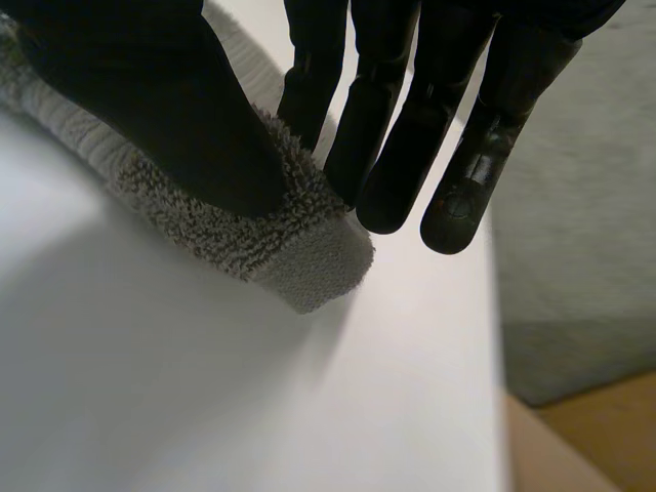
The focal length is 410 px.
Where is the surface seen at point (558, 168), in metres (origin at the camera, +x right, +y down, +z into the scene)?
(0.358, -0.114, 0.615)

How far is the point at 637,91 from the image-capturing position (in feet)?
1.74

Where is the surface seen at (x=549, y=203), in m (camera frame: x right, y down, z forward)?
(0.364, -0.063, 0.648)

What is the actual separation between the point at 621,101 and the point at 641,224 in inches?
7.90

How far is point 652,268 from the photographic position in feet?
2.13

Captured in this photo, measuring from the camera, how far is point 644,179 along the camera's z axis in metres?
0.58

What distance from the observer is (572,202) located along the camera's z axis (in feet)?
2.09

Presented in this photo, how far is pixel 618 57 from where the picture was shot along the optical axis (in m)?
0.52

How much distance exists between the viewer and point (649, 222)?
24.15 inches

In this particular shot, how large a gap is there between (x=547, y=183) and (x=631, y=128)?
0.414 ft

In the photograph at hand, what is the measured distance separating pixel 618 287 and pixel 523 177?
0.27 metres

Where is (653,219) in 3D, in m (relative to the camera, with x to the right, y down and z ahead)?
(0.501, -0.035, 0.608)

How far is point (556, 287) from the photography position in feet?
2.38

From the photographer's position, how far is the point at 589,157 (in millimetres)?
592

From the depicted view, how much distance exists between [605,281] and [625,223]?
11.6 centimetres

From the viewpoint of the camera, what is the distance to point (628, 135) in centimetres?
56.1

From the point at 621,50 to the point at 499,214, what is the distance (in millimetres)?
275
